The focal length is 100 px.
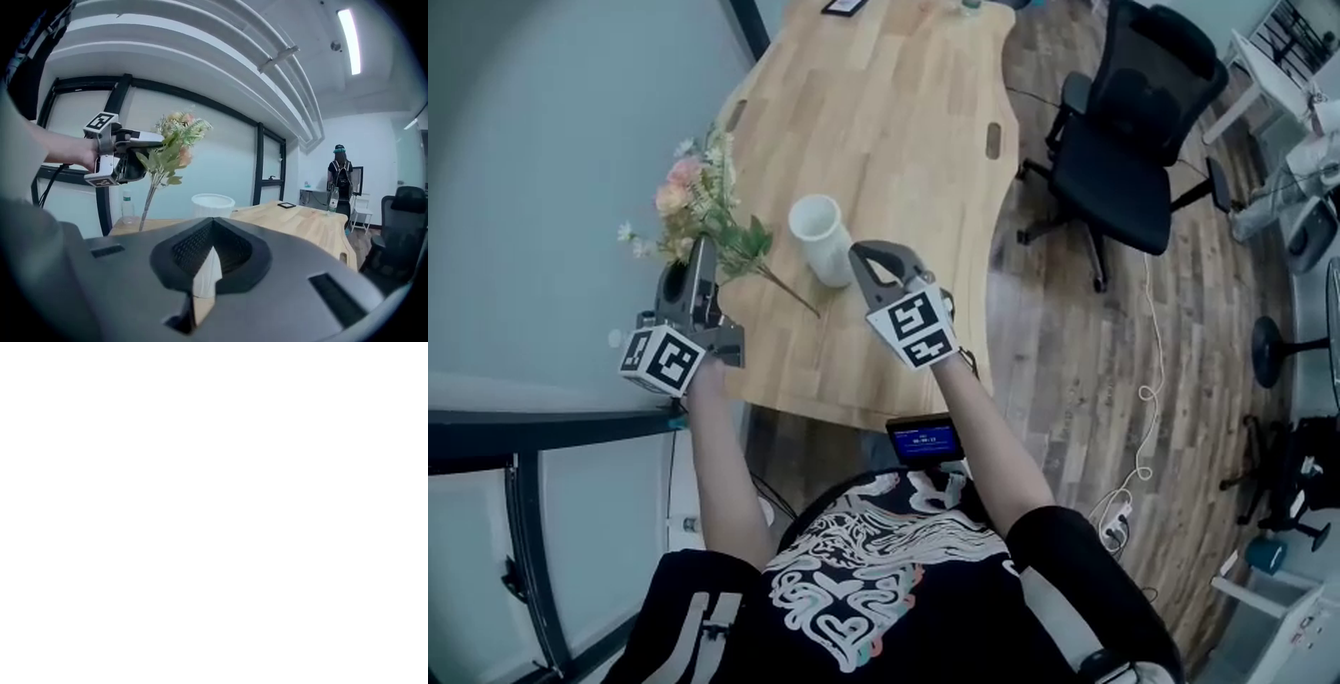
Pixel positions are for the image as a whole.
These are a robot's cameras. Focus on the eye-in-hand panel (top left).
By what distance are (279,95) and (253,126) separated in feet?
1.867

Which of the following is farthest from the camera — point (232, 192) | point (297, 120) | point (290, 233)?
point (297, 120)

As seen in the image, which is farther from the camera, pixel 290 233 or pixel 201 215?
pixel 290 233

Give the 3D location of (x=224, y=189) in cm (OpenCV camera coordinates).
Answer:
(12.0, 24.8, 114.9)

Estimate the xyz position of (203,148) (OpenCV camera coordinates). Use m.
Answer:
(-0.113, -0.198, 1.009)

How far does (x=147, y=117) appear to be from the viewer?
73.4cm

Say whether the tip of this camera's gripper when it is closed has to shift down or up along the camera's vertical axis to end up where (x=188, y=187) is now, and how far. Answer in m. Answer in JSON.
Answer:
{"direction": "down", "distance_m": 0.133}

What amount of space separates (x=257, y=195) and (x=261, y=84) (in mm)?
1407

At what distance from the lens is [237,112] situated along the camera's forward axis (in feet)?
3.815

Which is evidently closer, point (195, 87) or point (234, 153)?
point (195, 87)

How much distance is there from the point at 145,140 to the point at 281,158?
221.6 centimetres

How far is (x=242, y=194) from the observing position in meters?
1.296

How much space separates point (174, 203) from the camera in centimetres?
86.9

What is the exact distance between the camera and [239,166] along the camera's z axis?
1.261m

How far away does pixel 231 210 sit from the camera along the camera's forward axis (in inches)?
6.22

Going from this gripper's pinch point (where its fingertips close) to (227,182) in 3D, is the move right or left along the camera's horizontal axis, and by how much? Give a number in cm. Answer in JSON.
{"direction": "right", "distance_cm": 16.0}

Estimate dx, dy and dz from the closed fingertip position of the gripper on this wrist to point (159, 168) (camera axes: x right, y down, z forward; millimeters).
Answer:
(-99, -52, 70)

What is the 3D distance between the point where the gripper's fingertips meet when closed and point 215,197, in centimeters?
8.6

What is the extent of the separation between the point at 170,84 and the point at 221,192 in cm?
123.4

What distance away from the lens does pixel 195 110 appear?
37.71 inches

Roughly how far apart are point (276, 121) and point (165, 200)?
168.6 centimetres

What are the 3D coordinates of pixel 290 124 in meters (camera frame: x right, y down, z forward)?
(1.312, -0.760, 1.438)

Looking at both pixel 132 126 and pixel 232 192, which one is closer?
pixel 132 126

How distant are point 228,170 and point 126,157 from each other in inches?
41.45

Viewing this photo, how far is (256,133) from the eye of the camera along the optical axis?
1.401m

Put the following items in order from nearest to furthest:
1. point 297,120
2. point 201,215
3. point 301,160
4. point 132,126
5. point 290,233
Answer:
point 201,215 → point 290,233 → point 132,126 → point 297,120 → point 301,160

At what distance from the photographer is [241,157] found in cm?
127.7
